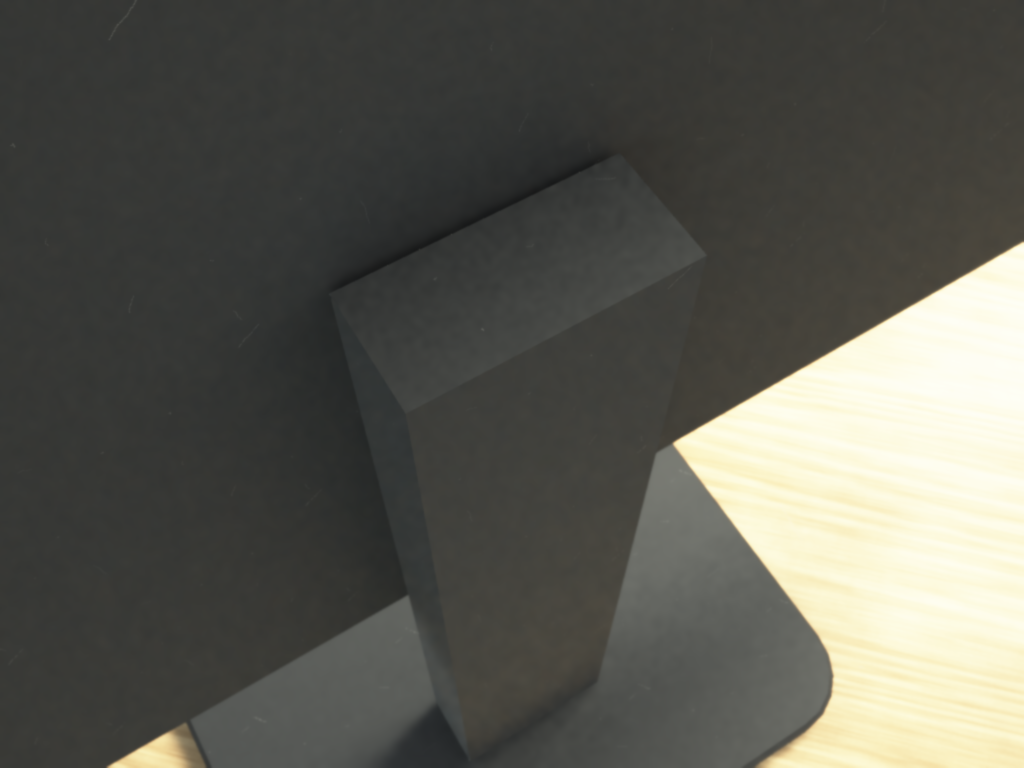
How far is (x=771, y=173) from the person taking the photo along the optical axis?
228 millimetres

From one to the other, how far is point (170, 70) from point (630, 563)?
338 mm

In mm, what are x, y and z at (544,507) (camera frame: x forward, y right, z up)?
(229, 7, -26)

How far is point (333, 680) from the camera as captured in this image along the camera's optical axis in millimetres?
413

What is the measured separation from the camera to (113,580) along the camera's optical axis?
0.211 m

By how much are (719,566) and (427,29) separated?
0.328 m

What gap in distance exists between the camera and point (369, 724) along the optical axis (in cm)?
40.5

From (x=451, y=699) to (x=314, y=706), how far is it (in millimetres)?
90

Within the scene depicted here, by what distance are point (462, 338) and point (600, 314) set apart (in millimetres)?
22

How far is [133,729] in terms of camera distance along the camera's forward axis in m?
0.274

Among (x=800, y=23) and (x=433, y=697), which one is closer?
(x=800, y=23)

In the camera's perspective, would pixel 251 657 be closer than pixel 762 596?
Yes

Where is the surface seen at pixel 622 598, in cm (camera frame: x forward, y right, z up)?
(42.8, 4.3, -8.3)

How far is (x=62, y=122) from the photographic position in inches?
4.87

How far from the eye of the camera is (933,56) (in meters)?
0.226

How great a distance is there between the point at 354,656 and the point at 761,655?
0.154 metres

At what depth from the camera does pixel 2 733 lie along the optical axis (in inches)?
9.29

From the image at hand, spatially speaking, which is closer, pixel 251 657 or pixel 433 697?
pixel 251 657

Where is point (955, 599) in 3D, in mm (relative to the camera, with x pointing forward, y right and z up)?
(438, 176, -85)

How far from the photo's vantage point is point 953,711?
16.42 inches

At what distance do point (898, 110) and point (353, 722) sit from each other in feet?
0.939

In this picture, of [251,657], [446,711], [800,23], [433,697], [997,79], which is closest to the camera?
[800,23]

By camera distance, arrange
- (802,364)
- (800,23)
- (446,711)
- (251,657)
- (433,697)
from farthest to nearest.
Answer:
(433,697), (446,711), (802,364), (251,657), (800,23)
